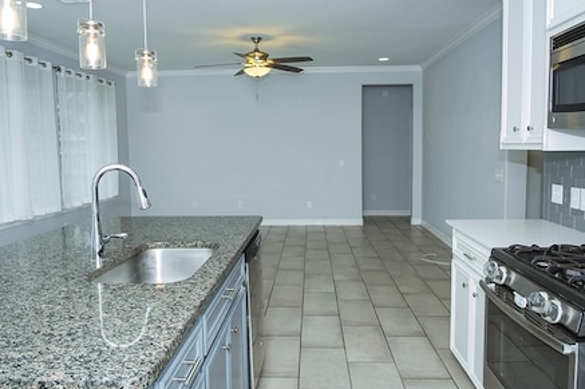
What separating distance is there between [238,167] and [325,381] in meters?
5.22

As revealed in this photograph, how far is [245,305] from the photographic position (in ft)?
7.39

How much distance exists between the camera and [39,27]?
15.0ft

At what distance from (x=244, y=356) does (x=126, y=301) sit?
1.04m

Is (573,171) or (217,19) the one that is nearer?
(573,171)

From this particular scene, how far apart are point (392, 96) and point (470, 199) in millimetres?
3679

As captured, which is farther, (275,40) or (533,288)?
(275,40)

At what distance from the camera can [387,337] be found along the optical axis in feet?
10.6

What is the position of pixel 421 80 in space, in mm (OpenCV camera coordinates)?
(2153, -1910, 7175)

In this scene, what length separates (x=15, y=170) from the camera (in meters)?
4.62

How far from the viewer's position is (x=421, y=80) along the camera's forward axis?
23.5 ft

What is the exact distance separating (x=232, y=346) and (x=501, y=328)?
1.17 metres

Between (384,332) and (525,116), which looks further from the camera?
(384,332)

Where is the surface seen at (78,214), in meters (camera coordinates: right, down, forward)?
(-2.94, 0.27, 5.95)

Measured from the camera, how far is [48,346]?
105 cm

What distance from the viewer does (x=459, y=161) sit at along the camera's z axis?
17.6 ft

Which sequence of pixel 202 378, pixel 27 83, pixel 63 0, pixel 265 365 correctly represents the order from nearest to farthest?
1. pixel 202 378
2. pixel 265 365
3. pixel 63 0
4. pixel 27 83

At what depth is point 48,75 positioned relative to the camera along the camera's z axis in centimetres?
523

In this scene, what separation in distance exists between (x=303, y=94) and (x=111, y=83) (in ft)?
10.2

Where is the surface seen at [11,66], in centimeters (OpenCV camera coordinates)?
(-299, -137, 457)

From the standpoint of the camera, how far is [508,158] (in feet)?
13.3

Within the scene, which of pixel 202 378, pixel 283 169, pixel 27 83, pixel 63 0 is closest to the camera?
pixel 202 378

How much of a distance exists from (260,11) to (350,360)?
10.3ft
